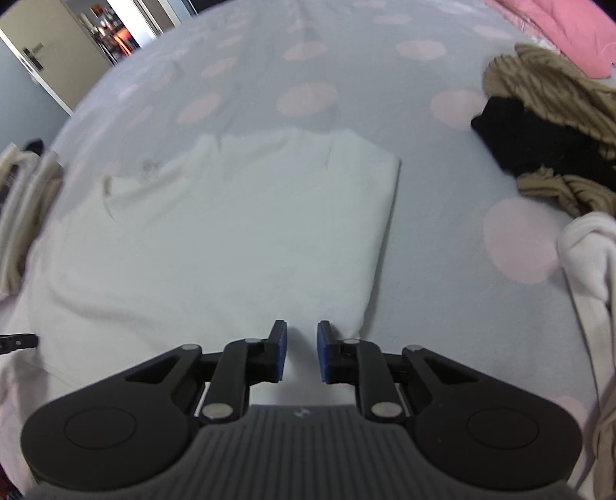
Input: Check which of the spot at (x=419, y=244) and the spot at (x=74, y=264) is farther from the camera.
Output: the spot at (x=74, y=264)
Input: how far is it the spot at (x=74, y=264) to the spot at (x=431, y=38)
Output: approx. 59.8cm
Input: Guess how far the spot at (x=416, y=237) is from the lens.
Output: approx. 19.0cm
Input: Range to the spot at (x=431, y=38)?
Output: approx. 30.1cm
Input: Please tell me the depth of the spot at (x=382, y=136) as seen from the camera.
Output: approx. 23.8cm
Input: From the spot at (x=382, y=136), how far is the spot at (x=294, y=118)?
Output: approx. 10.1cm
